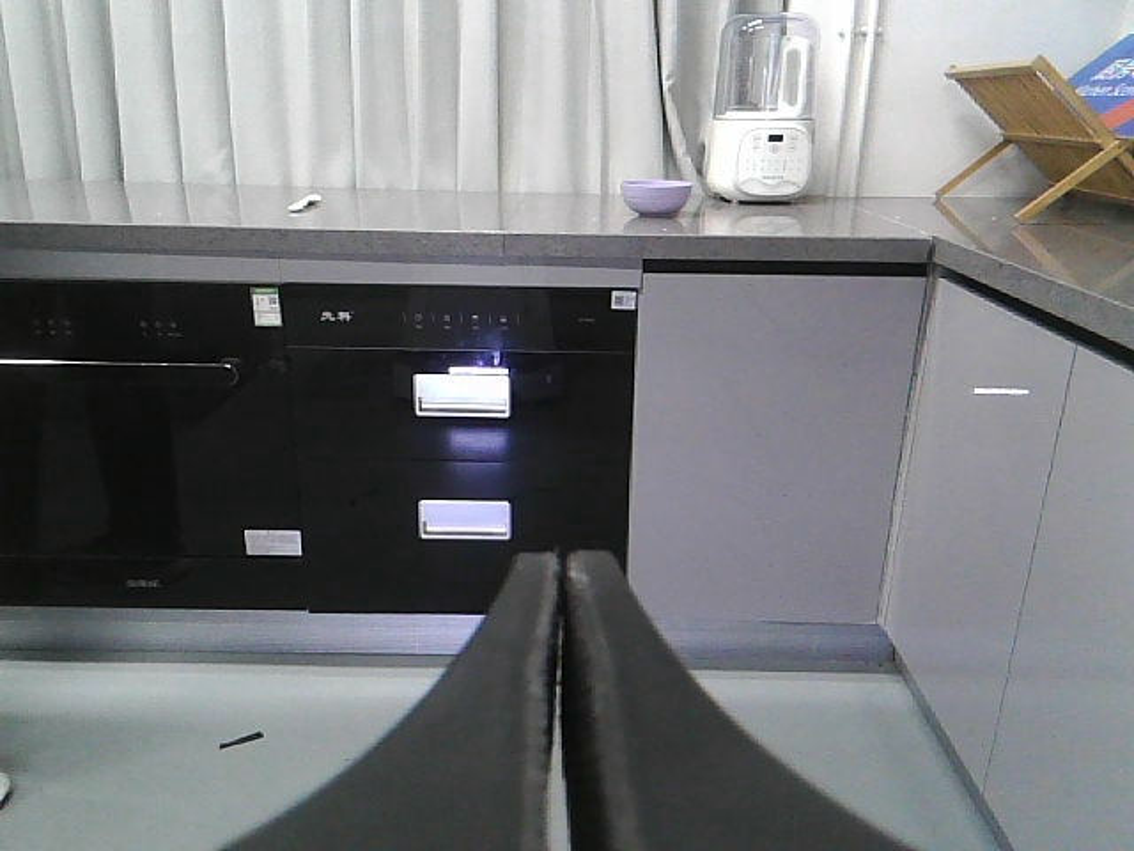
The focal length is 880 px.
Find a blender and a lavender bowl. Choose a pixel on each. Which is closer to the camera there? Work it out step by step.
Blender: at (762, 107), depth: about 181.6 cm
Lavender bowl: at (656, 197), depth: about 155.7 cm
Comparison: 155.7 < 181.6
Answer: lavender bowl
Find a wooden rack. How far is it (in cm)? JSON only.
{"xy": [1046, 124], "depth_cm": 163.4}
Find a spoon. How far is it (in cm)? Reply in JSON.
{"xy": [305, 202], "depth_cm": 166.4}
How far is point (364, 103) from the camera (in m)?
1.933
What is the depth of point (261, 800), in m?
1.364
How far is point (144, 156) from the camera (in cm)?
199.5
